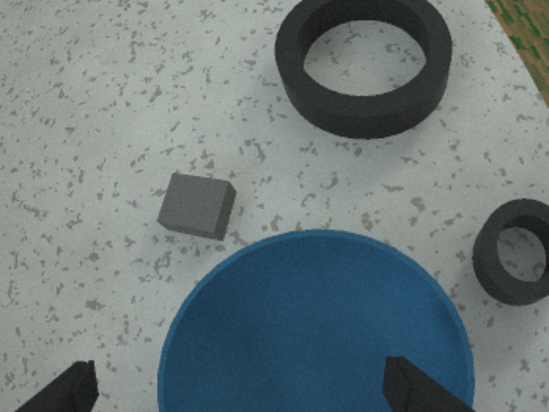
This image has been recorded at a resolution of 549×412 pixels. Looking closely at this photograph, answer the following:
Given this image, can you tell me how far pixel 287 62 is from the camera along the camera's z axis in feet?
0.83

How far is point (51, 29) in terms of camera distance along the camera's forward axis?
1.156 ft

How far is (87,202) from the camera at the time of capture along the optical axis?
0.912 feet

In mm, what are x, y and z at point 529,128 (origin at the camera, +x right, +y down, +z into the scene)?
(144, -42, 236)

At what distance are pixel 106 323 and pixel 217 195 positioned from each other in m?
0.10

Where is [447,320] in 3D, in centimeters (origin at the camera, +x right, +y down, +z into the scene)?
(7.1, 4.7, 17.9)

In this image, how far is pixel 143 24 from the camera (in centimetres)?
32.5

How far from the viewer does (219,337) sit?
8.47 inches

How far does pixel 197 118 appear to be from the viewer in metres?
0.28

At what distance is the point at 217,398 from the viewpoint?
20.8cm

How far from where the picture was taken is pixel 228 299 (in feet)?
0.70

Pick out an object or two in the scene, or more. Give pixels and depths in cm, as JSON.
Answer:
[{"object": "bowl", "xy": [305, 382], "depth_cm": 21.1}, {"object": "block", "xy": [197, 206], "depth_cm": 24.3}]
